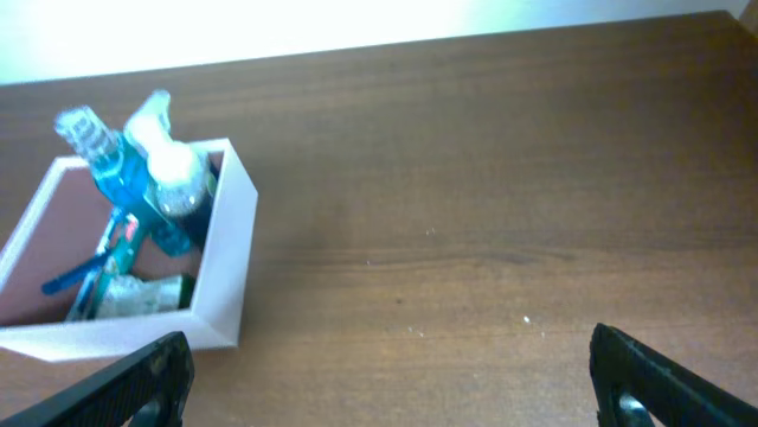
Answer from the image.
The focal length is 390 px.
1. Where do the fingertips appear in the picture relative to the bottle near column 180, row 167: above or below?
The fingertips appear below the bottle near column 180, row 167 in the picture.
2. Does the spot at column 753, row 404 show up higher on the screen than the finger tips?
No.
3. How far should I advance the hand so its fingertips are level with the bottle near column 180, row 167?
Approximately 10 in.
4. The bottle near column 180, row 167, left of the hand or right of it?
For the bottle near column 180, row 167, it's left.
